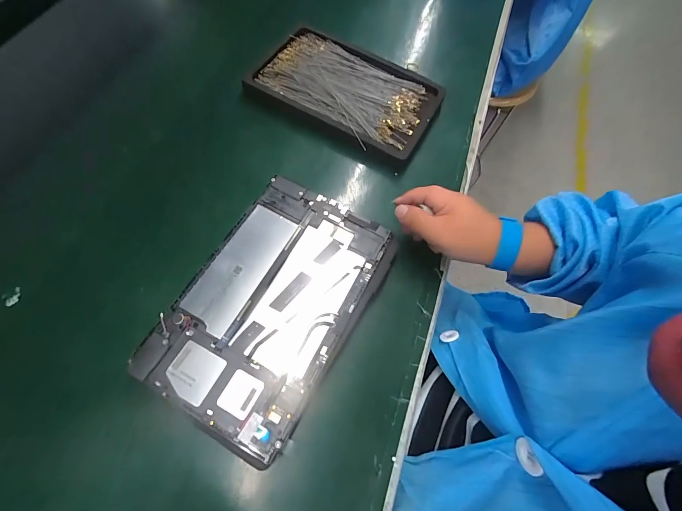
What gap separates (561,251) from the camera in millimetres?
287

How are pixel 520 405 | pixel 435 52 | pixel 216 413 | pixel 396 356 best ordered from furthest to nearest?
pixel 435 52
pixel 396 356
pixel 216 413
pixel 520 405

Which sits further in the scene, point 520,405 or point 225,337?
point 225,337

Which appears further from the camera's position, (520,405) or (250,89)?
(250,89)

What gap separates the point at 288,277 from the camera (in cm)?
32.1

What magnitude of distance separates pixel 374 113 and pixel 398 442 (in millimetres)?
376

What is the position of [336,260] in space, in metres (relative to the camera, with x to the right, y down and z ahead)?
(-0.005, 0.005, 0.332)

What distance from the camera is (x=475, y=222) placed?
0.315 metres

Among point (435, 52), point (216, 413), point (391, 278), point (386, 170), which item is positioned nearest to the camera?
point (216, 413)

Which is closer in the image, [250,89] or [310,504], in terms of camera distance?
[310,504]

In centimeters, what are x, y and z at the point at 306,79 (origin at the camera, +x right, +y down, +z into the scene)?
(-4.6, -23.8, 43.9)

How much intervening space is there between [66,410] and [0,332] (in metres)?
0.114

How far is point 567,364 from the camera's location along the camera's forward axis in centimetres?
21.0

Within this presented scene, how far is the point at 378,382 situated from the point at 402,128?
1.039 feet

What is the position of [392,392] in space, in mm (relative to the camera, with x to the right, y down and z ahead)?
(49, 131, 310)

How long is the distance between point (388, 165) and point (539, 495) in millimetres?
343

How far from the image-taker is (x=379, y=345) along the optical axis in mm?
330

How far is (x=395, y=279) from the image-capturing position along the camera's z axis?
0.361 meters

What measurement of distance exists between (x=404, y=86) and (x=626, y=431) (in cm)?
44.1

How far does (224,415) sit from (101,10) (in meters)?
0.737

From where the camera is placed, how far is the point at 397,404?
30.6 cm

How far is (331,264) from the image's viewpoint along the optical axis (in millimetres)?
330

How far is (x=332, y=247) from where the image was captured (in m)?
0.339
